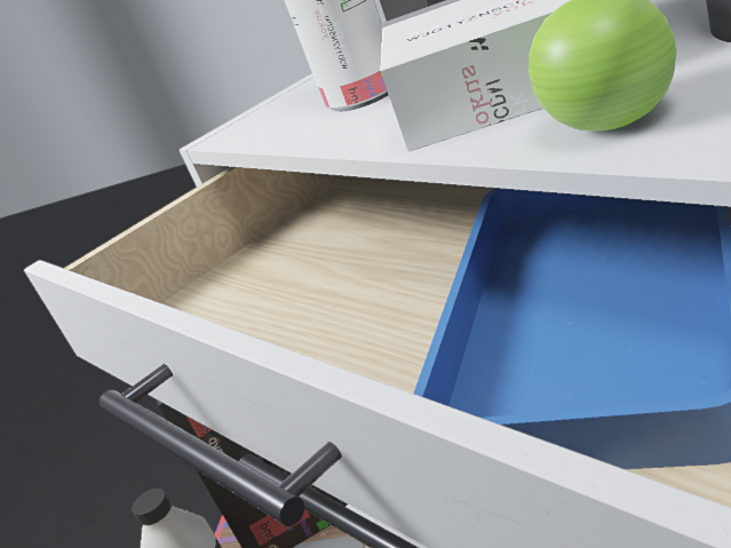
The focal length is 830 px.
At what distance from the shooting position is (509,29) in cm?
40.3

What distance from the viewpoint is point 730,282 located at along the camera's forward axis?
1.099 ft

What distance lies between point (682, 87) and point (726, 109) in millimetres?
41

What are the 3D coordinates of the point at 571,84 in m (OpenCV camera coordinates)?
(0.085, -0.078, 0.343)

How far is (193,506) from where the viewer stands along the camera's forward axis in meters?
2.40

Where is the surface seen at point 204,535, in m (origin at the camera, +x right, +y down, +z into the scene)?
(-0.138, 0.225, 0.712)

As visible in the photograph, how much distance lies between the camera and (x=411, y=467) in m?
0.28

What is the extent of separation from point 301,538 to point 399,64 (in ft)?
1.85

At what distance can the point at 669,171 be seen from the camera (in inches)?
12.49

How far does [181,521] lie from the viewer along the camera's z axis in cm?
70.6

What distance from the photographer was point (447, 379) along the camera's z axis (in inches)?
14.61

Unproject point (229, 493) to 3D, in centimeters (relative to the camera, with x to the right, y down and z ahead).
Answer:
(-12.8, 20.7, 78.3)

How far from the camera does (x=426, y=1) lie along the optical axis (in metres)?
0.59

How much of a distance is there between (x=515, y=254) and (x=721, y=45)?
148mm

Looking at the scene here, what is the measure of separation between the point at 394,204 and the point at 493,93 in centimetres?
18.4

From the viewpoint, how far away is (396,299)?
18.61 inches
